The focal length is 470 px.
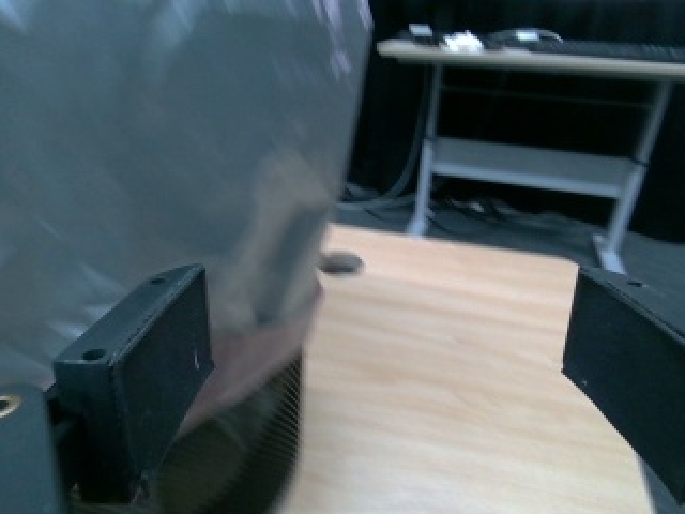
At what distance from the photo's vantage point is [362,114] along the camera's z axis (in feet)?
6.892

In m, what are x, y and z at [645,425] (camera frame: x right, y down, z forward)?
(0.050, 0.028, 0.075)

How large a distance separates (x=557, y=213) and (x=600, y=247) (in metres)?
0.307

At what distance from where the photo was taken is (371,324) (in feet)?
1.328

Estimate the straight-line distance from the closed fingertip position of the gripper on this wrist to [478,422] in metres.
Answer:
0.243

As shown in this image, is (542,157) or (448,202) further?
(448,202)

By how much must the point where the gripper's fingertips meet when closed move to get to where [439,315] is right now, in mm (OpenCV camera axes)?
(77, 46, 303)

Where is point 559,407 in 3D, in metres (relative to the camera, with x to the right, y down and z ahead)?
(0.154, 0.107, 0.326)

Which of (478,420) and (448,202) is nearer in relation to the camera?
(478,420)

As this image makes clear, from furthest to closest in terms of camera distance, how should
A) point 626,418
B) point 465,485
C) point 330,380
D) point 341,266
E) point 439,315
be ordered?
point 341,266 > point 439,315 > point 330,380 > point 465,485 > point 626,418

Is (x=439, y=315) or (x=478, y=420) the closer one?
(x=478, y=420)

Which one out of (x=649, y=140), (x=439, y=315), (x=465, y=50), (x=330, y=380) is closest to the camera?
(x=330, y=380)

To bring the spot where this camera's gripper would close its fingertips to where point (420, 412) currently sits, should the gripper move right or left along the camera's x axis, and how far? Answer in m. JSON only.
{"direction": "right", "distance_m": 0.044}

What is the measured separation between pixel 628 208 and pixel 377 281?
1.587 m

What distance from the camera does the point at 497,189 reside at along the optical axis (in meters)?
2.108

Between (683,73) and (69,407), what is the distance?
1473 millimetres

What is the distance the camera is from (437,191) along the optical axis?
2174mm

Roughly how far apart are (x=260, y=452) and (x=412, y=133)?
1926 mm

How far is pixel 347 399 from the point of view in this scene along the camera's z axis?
33.2cm

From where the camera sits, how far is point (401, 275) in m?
0.473

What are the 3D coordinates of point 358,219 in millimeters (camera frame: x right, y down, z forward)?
(71, -165, 2055)

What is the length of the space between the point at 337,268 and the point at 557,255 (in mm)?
1563

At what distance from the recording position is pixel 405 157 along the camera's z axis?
6.835ft

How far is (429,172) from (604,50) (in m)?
0.721

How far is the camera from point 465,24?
1.754 meters

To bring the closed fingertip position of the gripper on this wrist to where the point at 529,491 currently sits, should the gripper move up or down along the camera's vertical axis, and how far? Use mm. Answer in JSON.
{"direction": "down", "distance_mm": 132}

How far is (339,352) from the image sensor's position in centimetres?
37.4
